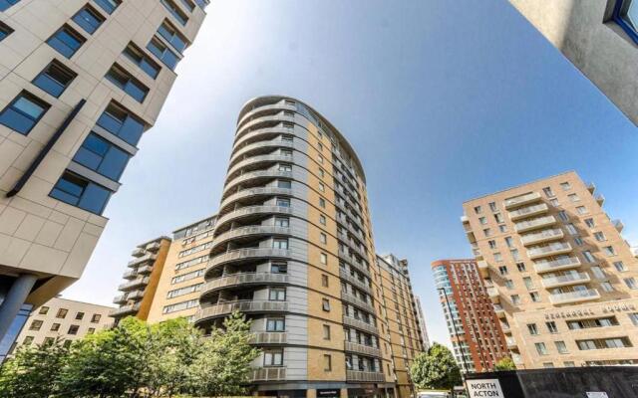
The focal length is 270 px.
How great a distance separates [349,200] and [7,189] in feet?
114

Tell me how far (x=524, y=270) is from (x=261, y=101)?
45.6 metres

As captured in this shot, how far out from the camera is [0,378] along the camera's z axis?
1153 cm

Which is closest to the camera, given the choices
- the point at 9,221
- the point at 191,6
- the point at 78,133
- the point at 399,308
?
the point at 9,221

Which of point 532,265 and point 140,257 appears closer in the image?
point 532,265

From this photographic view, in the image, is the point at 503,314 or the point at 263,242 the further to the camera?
the point at 503,314

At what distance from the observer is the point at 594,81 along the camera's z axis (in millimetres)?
4191

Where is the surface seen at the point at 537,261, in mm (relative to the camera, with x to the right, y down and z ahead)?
(31880, 9077, 39594)

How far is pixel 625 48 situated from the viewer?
3498 millimetres

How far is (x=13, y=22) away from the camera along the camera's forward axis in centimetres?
1215

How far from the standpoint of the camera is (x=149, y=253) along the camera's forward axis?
54406 mm

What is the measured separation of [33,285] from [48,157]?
540 centimetres

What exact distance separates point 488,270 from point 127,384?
150ft

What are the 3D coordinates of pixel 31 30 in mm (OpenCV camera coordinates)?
(-13485, -7923, 12742)

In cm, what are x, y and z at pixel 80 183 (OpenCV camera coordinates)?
(-1148, -74, 1307)

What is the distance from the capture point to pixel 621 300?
102ft

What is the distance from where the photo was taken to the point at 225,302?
952 inches

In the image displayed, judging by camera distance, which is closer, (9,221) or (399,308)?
(9,221)

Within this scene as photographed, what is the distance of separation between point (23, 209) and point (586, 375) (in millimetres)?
19955

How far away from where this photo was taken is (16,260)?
1005 cm

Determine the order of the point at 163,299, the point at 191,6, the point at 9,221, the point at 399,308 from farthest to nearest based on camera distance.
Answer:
the point at 399,308 → the point at 163,299 → the point at 191,6 → the point at 9,221

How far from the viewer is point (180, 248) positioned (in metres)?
51.6

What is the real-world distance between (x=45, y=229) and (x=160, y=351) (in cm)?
894
